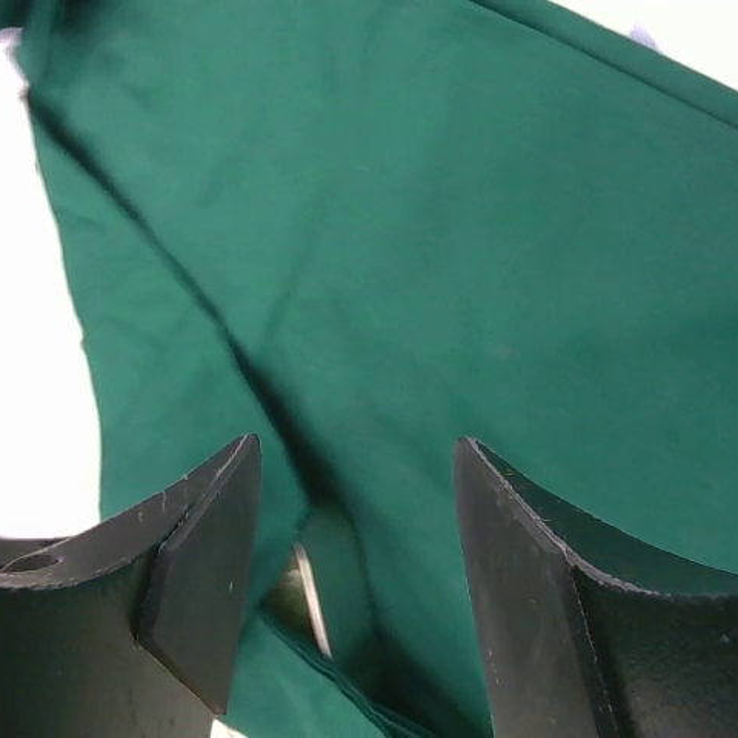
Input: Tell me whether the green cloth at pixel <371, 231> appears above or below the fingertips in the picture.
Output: The green cloth at pixel <371, 231> appears above the fingertips in the picture.
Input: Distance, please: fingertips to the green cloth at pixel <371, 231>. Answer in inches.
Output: It's 6.0 in.
